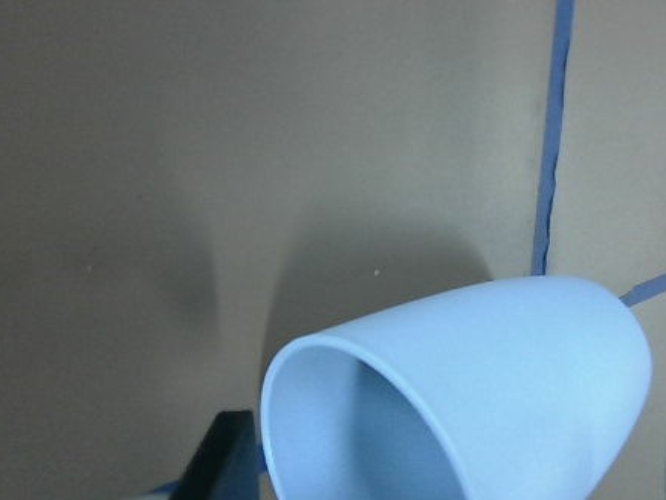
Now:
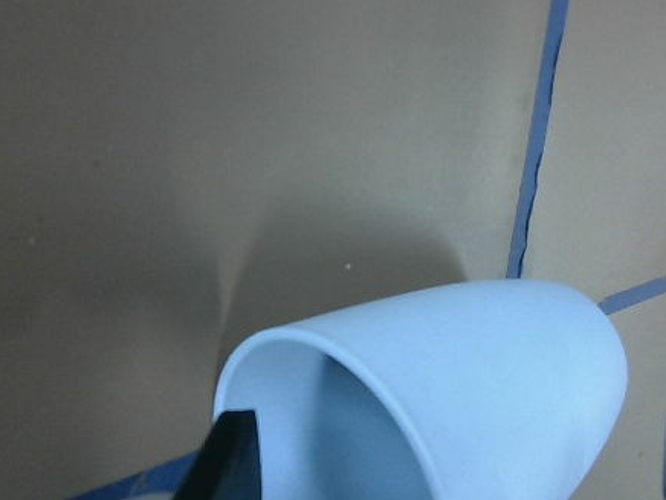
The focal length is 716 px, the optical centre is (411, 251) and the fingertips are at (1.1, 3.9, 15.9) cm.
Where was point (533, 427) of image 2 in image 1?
[554, 418]
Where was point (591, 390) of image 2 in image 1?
[613, 382]
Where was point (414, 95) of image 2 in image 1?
[427, 107]
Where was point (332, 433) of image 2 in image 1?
[370, 430]
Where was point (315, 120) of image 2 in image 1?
[334, 136]
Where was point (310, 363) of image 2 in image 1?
[345, 366]
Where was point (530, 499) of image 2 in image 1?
[556, 485]
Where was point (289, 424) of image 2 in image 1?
[329, 424]
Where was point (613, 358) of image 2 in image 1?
[635, 349]
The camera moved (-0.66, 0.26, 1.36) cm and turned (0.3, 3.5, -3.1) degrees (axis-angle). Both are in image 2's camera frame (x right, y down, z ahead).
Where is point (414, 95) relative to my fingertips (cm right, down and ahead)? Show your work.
In image 1: (427, 107)
Lens distortion: small
Corrected for the turn = (427, 107) rotated by (-0.3, -3.5, 3.1) degrees = (391, 111)
Disparity in x = 391 − 414 = -23 px
Pixels from centre = 391 − 411 = -20 px
Depth = (focal length × move right − pixels from centre × move ahead) / disparity = (716 × (-0.66) − (-20) × 1.36) / (-23) = (-472.56 − (-27.2)) / (-23) = -445.36 / (-23) = 19.4 cm
Right of the camera = (x − centre x) × depth / focal length = (414 − 411) × 19.4 / 716 = 0.1 cm
Down from the camera = (y − centre y) × depth / focal length = (95 − 251) × 19.4 / 716 = -4.2 cm
From the fingertips = (right, down, depth) − fingertips = (0.1, -4.2, 19.4) − (1.1, 3.9, 15.9) = (-1.0, -8.1, 3.5) cm
Is that point where the fingertips would close? no
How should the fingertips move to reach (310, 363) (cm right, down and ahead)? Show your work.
In image 1: (345, 366)
Lens distortion: small
Corrected for the turn = (345, 366) rotated by (-0.3, -3.5, 3.1) degrees = (294, 366)
Disparity in x = 294 − 310 = -16 px
Pixels from centre = 294 − 411 = -117 px
Depth = (focal length × move right − pixels from centre × move ahead) / disparity = (716 × (-0.66) − (-117) × 1.36) / (-16) = (-472.56 − (-159.12)) / (-16) = -313.44 / (-16) = 19.6 cm
Right of the camera = (x − centre x) × depth / focal length = (310 − 411) × 19.6 / 716 = -2.8 cm
Down from the camera = (y − centre y) × depth / focal length = (363 − 251) × 19.6 / 716 = 3.1 cm
From the fingertips = (right, down, depth) − fingertips = (-2.8, 3.1, 19.6) − (1.1, 3.9, 15.9) = (-3.9, -0.8, 3.7) cm
Is that point where the fingertips would close? no
